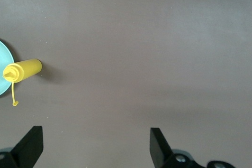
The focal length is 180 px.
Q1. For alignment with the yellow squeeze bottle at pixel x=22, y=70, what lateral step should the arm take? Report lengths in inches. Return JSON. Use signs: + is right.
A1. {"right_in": -7.8}

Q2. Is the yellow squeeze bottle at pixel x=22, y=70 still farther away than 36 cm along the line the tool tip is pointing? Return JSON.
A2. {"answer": false}

